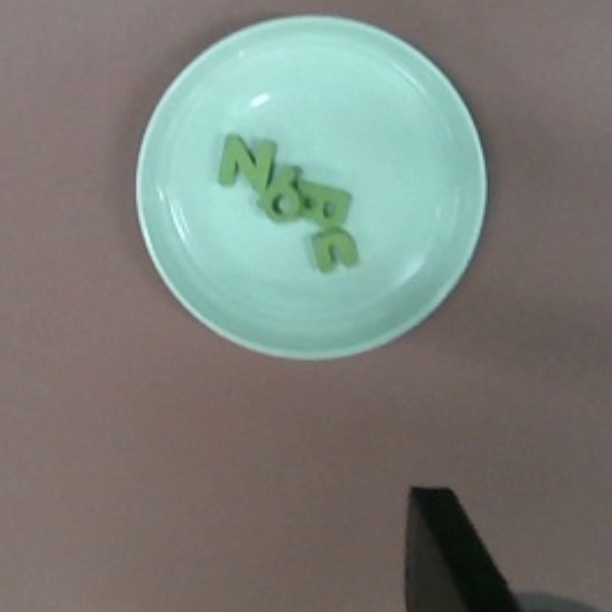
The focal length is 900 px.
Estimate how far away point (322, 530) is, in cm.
58.1
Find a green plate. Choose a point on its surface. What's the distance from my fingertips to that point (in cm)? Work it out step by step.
Where the fingertips would meet: pixel (142, 537), depth ≈ 16.4 cm
Green plate: pixel (359, 109), depth ≈ 52.2 cm
Ahead = object depth - fingertip depth = 52.2 - 16.4 = 35.8 cm
Right of the fingertips ≈ 10.4 cm
Down from the fingertips ≈ -11.4 cm
Distance = √(ahead² + right² + down²) = √(35.8² + 10.4² + (-11.4)²) = 39.0 cm
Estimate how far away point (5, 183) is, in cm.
55.6
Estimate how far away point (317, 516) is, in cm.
57.9
